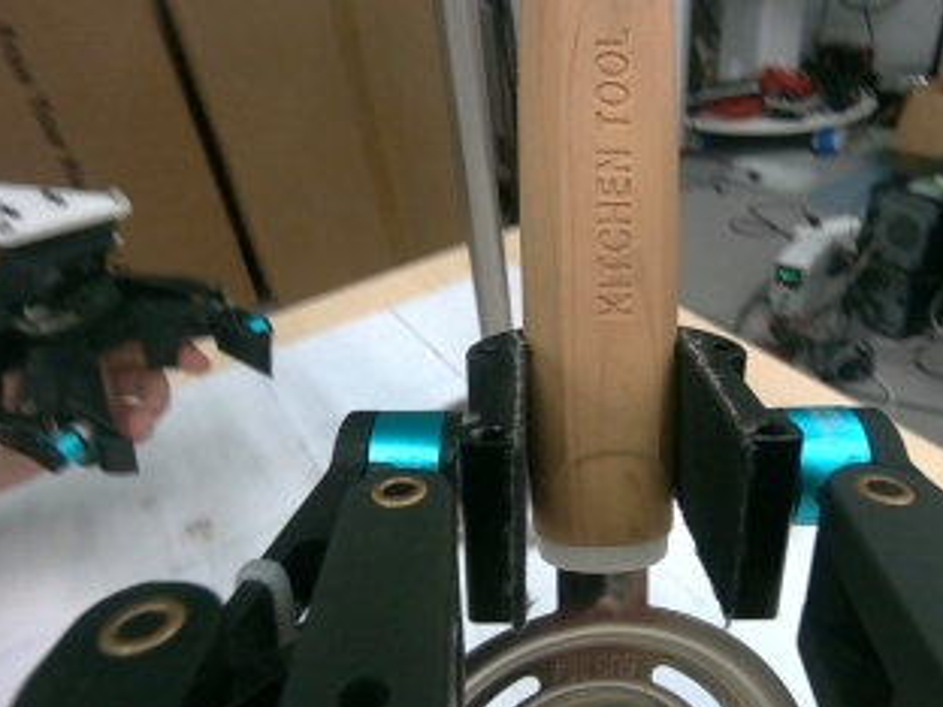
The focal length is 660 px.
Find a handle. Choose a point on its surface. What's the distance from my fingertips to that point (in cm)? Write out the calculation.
Where the fingertips would meet: at (583, 400), depth: about 11.2 cm
Handle: at (596, 273), depth: about 9.4 cm
Forward = object depth - fingertip depth = 9.4 - 11.2 = -1.8 cm
Right of the fingertips: about 0.1 cm
Down from the fingertips: about -1.9 cm
Distance = sqrt(forward^2 + right^2 + down^2) = sqrt((-1.8)^2 + 0.1^2 + (-1.9)^2) = 2.6 cm
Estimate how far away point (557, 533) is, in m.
0.10
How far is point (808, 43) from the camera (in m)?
3.01
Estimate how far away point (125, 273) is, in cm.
36.9
